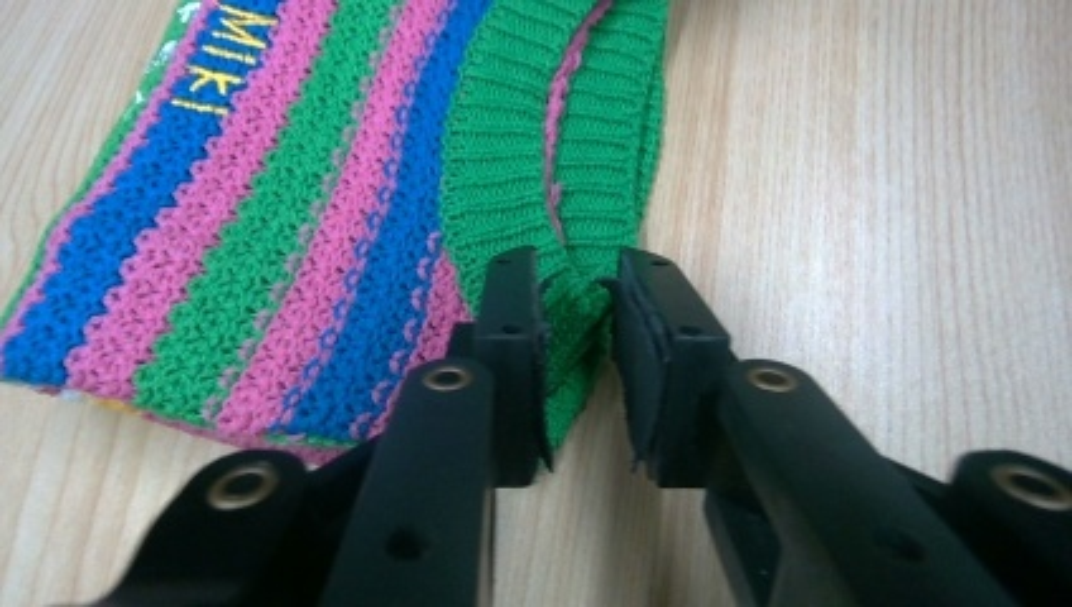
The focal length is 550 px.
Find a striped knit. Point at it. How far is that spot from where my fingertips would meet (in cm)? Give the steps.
Where the fingertips would meet: at (585, 313), depth: about 11.2 cm
Striped knit: at (254, 228), depth: about 11.7 cm
Forward = object depth - fingertip depth = 11.7 - 11.2 = 0.5 cm
Right of the fingertips: about -7.0 cm
Down from the fingertips: about -1.8 cm
Straight-line distance = sqrt(forward^2 + right^2 + down^2) = sqrt(0.5^2 + (-7.0)^2 + (-1.8)^2) = 7.2 cm
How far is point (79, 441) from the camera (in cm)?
13.0
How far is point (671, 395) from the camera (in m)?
0.076
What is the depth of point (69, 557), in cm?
12.1
